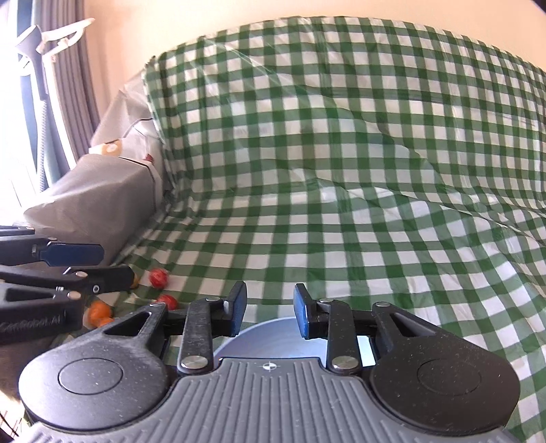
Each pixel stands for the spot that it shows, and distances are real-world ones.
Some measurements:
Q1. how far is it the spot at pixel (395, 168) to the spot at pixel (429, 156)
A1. 10.1 cm

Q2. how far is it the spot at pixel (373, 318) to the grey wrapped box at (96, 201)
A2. 44.7 cm

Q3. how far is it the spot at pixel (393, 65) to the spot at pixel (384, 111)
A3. 12.3 cm

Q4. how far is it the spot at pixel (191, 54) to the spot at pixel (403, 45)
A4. 53.4 cm

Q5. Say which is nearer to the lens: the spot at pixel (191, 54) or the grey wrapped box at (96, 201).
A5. the grey wrapped box at (96, 201)

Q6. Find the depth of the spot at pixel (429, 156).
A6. 50.1 cm

